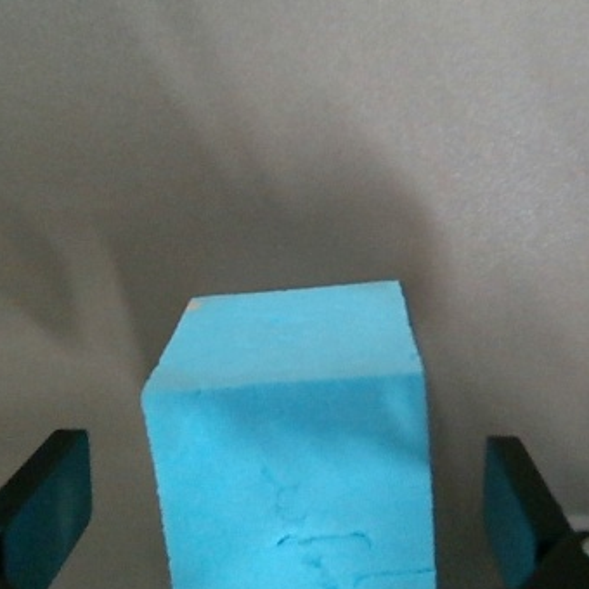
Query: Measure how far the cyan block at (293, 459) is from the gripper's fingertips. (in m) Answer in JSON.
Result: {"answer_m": 0.025}
